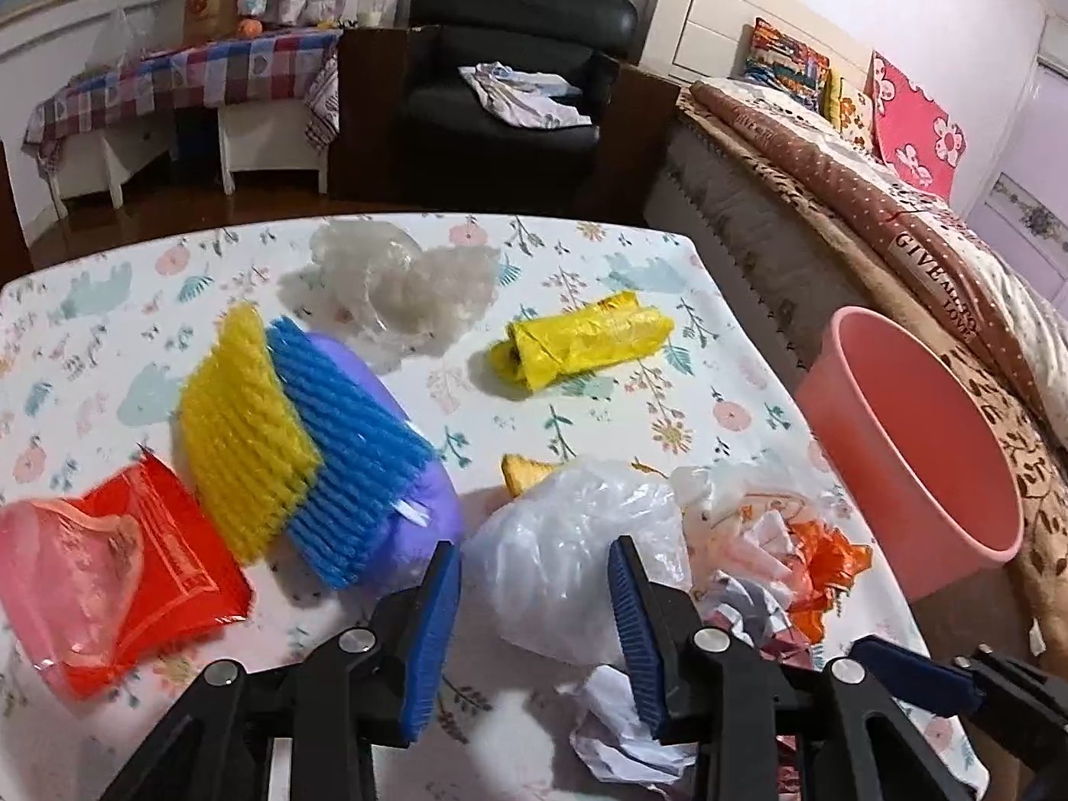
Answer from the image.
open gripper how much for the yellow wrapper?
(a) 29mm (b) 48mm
(a)
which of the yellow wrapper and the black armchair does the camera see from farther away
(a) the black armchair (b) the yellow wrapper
(a)
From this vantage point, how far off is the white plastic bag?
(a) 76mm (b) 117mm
(b)
